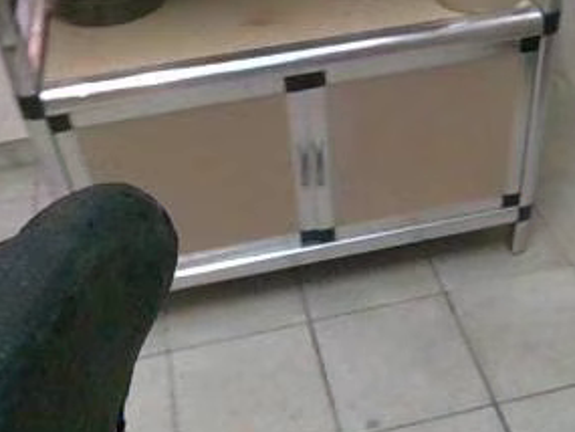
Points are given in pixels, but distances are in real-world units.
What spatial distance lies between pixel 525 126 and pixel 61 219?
37.42 inches

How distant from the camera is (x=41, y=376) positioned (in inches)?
2.73

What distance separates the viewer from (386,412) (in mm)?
964

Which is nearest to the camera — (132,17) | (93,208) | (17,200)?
(93,208)

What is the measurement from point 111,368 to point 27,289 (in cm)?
1.6

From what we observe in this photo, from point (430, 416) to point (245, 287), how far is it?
31.0 cm

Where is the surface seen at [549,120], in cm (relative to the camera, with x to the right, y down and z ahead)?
(42.7, -15.6, 130.6)

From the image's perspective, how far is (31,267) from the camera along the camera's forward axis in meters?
0.076

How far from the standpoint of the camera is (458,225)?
105.2 cm

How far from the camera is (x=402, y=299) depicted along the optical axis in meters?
1.078

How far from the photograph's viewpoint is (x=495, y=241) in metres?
1.133

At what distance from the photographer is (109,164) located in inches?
35.81

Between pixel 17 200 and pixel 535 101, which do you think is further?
pixel 17 200

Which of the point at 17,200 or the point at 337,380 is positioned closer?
the point at 337,380

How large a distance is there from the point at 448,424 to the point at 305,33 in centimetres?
47.1

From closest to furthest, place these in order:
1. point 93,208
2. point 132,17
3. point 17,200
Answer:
point 93,208 → point 132,17 → point 17,200

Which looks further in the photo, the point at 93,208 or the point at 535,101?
the point at 535,101

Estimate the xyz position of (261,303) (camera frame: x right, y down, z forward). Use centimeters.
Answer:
(-3.2, 11.5, 109.9)

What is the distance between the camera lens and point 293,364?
102.6cm

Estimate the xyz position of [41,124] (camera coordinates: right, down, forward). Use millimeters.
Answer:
(-249, -94, 863)

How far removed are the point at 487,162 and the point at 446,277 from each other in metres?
0.177

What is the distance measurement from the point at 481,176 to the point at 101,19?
1.602ft

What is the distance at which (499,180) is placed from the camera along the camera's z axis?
3.376 feet
